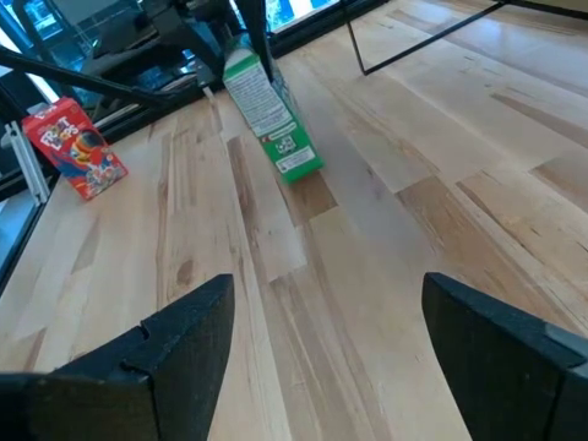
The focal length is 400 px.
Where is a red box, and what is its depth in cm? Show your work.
Pixel: (60, 130)
Opposite edges: (53, 163), (96, 131)
Size in pixels = √((96 − 53)² + (163 − 131)²) = 54 px
Real size ≈ 7.1 cm
Distance = focal length × real size / size in pixels = 400 × 7.1 / 54 = 52.6 cm
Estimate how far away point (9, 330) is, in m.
0.416
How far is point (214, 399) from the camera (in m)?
0.089
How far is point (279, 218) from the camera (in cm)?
37.3
